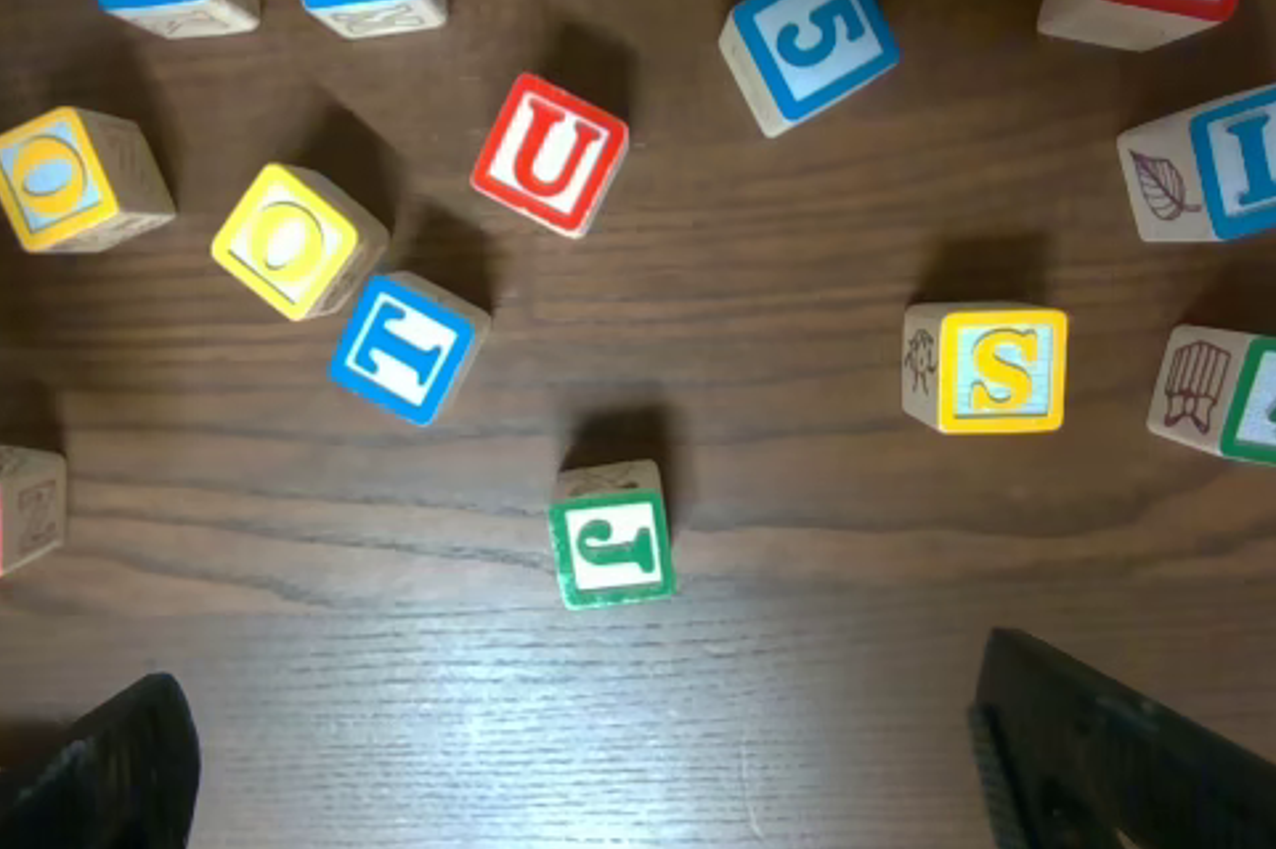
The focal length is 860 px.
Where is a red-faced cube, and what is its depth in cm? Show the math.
Location: (555, 147)
Endpoints: (493, 128), (609, 186)
Span in pixels = √((609 - 493)² + (186 - 128)²) = 130 px
Real span ≈ 3.2 cm
Distance from the camera = focal length × real span / span in pixels = 860 × 3.2 / 130 = 21.2 cm
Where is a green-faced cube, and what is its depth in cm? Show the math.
Location: (608, 529)
Endpoints: (552, 544), (667, 526)
Span in pixels = √((667 - 552)² + (544 - 526)²) = 116 px
Real span ≈ 3.0 cm
Distance from the camera = focal length × real span / span in pixels = 860 × 3.0 / 116 = 22.2 cm
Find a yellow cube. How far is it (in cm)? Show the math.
Location: (72, 171)
Endpoints: (6, 214), (148, 148)
Span in pixels = √((148 - 6)² + (214 - 148)²) = 157 px
Real span ≈ 4.0 cm
Distance from the camera = focal length × real span / span in pixels = 860 × 4.0 / 157 = 21.9 cm
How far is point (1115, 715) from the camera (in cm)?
7.2
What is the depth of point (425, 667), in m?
0.269
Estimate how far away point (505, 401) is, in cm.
25.1
